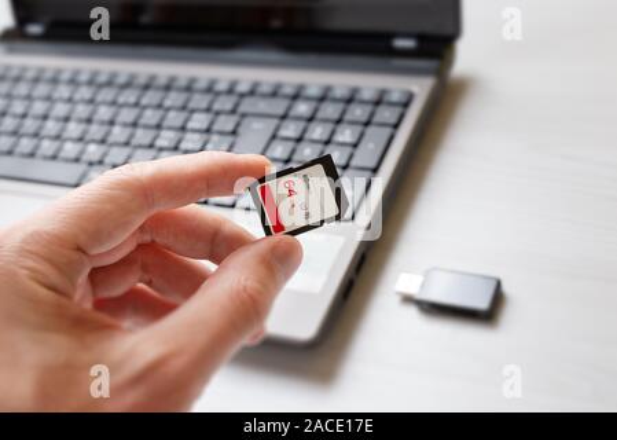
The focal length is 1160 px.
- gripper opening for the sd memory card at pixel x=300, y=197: 1.0 in
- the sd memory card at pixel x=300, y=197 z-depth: 17.2 in
